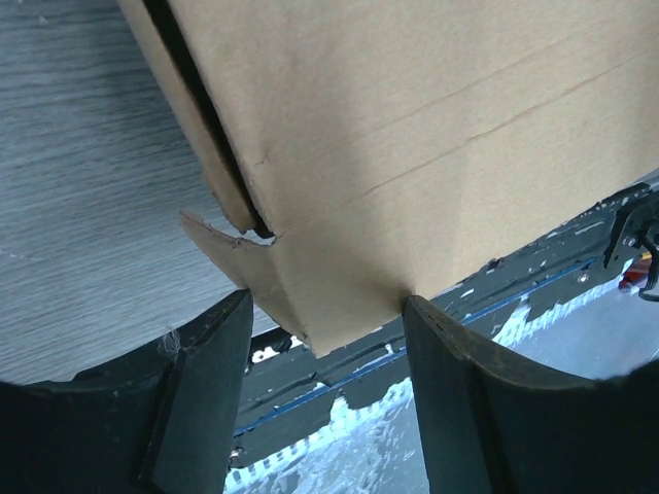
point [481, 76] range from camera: 12 centimetres
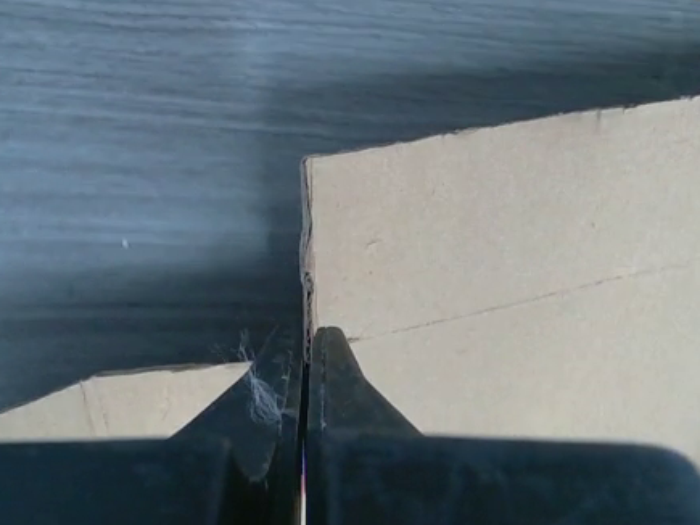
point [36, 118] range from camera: 19 centimetres
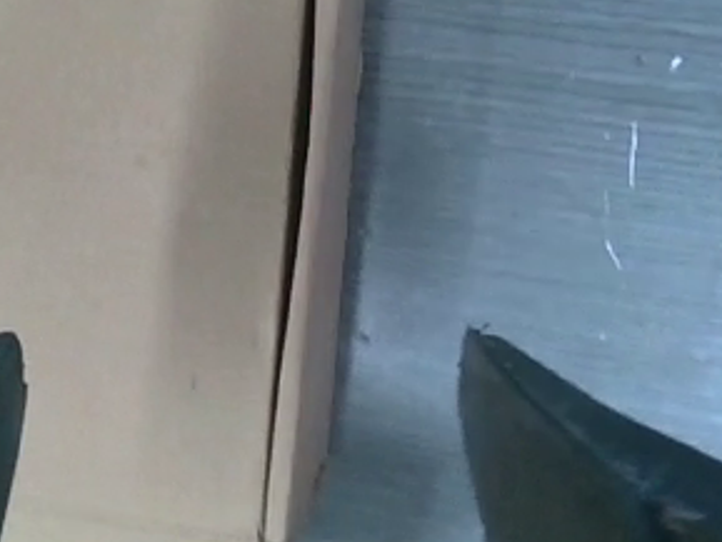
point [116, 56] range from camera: 21 centimetres
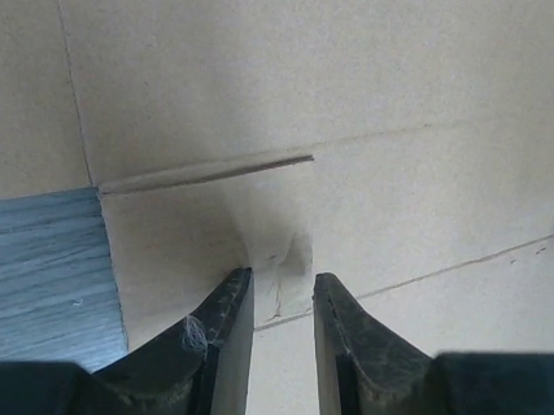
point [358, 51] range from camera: 13 centimetres
